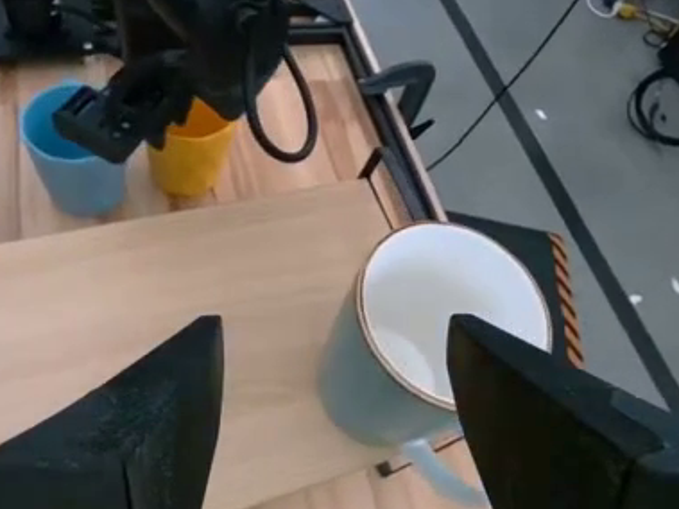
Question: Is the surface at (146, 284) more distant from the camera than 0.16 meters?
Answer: Yes.

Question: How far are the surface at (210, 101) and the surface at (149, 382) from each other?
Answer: 0.291 meters.

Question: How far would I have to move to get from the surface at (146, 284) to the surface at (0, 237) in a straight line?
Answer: 0.229 meters.

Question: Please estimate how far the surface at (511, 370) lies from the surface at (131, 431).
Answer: 0.052 meters.

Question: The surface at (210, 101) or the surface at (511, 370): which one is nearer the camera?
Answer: The surface at (511, 370).

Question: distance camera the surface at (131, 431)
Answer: 0.062 meters.

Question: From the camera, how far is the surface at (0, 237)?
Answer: 0.502 meters.

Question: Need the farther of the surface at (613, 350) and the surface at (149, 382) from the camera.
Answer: The surface at (613, 350).

